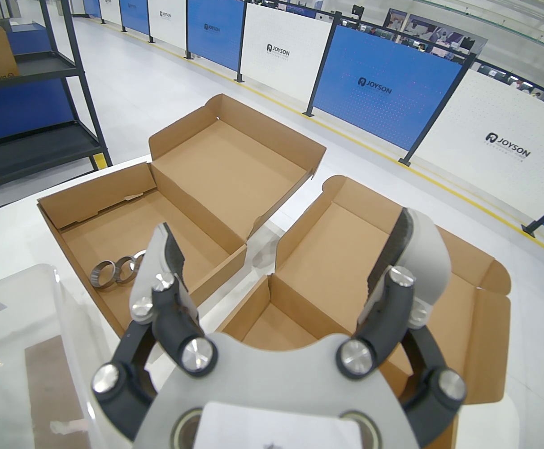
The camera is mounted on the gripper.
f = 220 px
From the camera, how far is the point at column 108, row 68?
Approximately 9.5 feet.
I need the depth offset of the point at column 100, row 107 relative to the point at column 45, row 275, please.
6.1 feet farther.
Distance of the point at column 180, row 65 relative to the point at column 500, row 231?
About 16.8 feet apart.
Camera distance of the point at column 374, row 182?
That's 6.8 feet.
